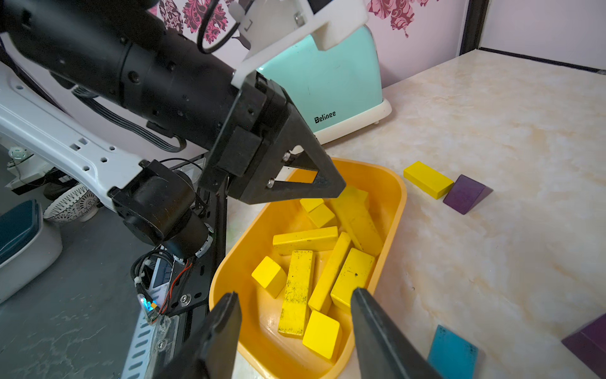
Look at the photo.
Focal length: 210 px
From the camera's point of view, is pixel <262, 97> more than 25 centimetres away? No.
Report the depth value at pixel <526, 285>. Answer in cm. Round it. Depth: 21 centimetres.
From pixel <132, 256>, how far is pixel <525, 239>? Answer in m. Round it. They're about 0.59 metres apart.
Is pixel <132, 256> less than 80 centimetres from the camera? Yes.
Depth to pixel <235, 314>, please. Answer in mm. 85 millimetres from the camera.
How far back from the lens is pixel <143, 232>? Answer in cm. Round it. 26 centimetres, roughly.
